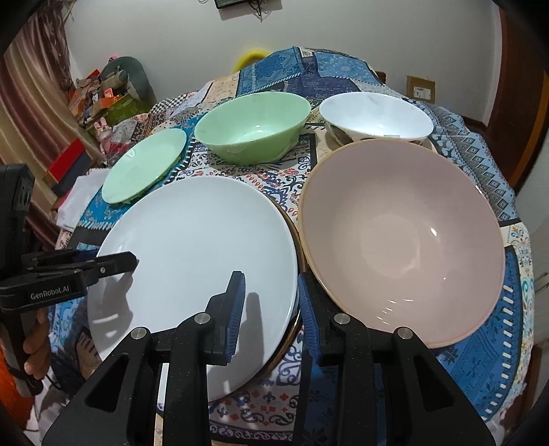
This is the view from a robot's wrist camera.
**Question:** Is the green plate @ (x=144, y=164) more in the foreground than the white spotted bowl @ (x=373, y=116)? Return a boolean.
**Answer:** False

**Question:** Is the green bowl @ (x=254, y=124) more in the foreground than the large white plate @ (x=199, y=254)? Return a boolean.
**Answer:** False

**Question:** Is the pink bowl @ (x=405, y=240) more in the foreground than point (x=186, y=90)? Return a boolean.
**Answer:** True

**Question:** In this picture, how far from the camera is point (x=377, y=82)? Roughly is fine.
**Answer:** 47 centimetres.

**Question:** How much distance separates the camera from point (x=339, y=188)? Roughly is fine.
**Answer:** 15 centimetres.

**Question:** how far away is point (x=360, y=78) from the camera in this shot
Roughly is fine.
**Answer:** 48 centimetres.

